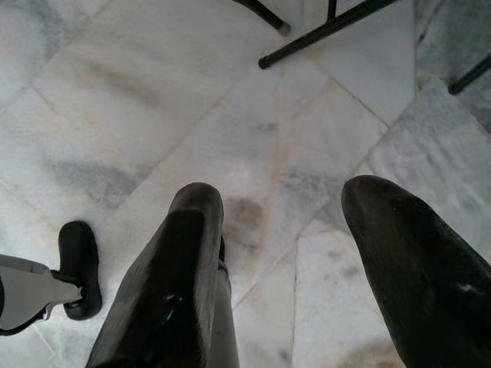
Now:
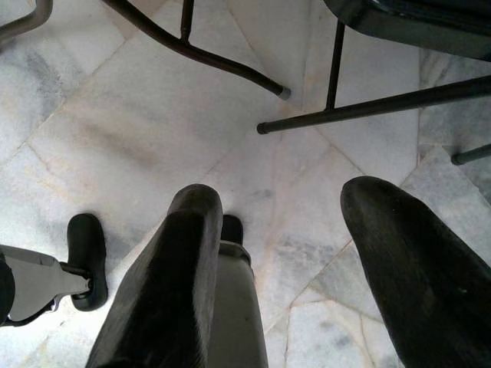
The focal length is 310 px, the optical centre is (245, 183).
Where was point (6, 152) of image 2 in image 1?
[10, 93]
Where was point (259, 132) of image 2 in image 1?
[261, 67]
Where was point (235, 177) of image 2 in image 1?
[239, 112]
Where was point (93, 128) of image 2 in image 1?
[97, 68]
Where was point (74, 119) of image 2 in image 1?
[77, 59]
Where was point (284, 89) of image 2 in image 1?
[284, 24]
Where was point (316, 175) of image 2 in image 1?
[318, 108]
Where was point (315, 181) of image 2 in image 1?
[317, 113]
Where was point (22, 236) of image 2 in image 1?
[28, 176]
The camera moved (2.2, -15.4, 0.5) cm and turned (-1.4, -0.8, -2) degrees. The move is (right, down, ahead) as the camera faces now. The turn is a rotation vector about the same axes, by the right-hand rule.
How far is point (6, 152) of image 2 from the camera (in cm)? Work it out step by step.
Match in image 1: (10, 93)
Lens distortion: small
Without the rotation = (10, 93) rotated by (1.4, 0.8, 2) degrees = (18, 78)
Parallax in y = 78 - 152 = -74 px
Pixels from centre = 78 - 183 = -105 px
Depth = (focal length * move down - pixels from centre * move ahead) / parallax = (310 * (-15.4) - (-105) * 0.5) / (-74) = (-4774 - (-52.5)) / (-74) = -4721.5 / (-74) = 63.8 cm
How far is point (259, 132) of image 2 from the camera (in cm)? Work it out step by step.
Match in image 1: (261, 67)
Lens distortion: small
Without the rotation = (261, 67) rotated by (1.4, 0.8, 2) degrees = (270, 59)
Parallax in y = 59 - 132 = -73 px
Pixels from centre = 59 - 183 = -124 px
Depth = (focal length * move down - pixels from centre * move ahead) / parallax = (310 * (-15.4) - (-124) * 0.5) / (-73) = (-4774 - (-62)) / (-73) = -4712 / (-73) = 64.5 cm
